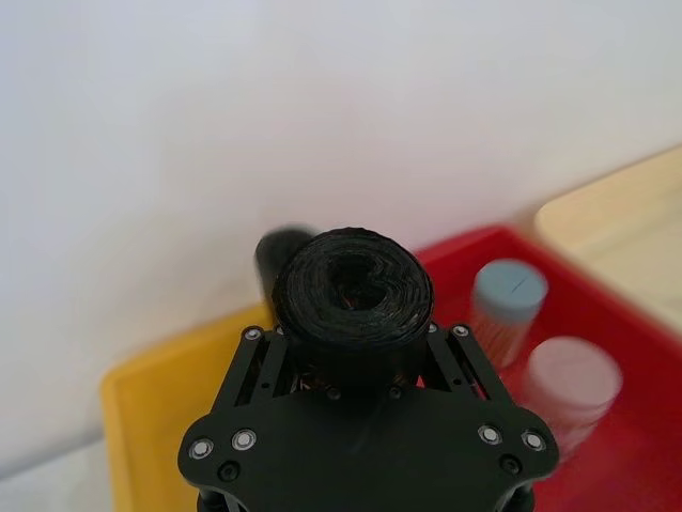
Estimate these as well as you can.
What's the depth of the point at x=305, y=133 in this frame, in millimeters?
Its depth is about 270 mm.
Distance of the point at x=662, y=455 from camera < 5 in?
No.
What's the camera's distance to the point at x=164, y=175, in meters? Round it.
The point at x=164, y=175 sits about 0.25 m away.
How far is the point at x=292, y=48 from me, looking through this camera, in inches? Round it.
It's 9 in away.
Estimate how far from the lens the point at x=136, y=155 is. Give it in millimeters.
Approximately 232 mm.
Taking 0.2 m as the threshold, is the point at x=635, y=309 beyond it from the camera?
Yes.
